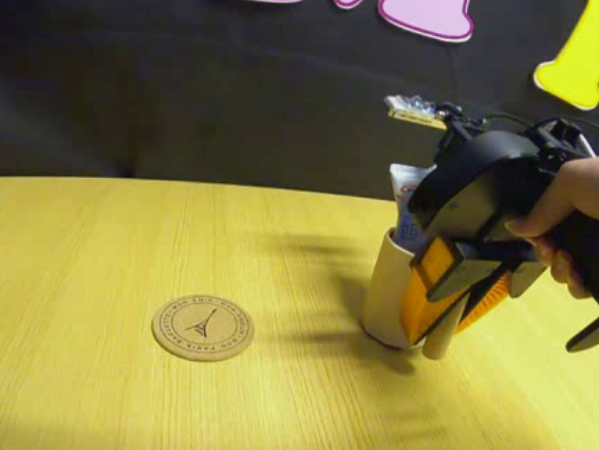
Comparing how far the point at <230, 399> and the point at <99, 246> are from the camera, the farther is the point at <99, 246>.
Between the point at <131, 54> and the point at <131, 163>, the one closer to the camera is the point at <131, 54>.
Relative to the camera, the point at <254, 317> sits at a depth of 15.5 in.
